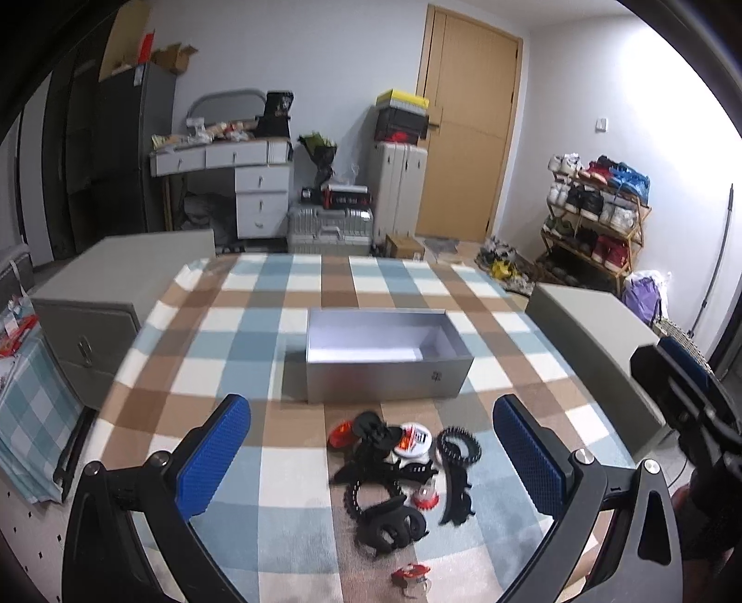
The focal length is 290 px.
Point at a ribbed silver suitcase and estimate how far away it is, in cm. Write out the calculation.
Position in the image: (315, 229)
Edges: (289, 229), (372, 232)
Size in pixels = √((372 - 289)² + (232 - 229)²) = 83 px
Real size ≈ 46.2 cm
Depth = focal length · real size / size in pixels = 290 · 46.2 / 83 = 161.4 cm
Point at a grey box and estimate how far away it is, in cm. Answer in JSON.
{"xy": [343, 367], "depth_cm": 27.4}
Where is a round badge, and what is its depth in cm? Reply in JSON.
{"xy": [416, 440], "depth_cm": 26.9}
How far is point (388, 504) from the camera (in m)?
0.188
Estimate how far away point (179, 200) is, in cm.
165.8
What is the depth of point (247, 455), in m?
0.233
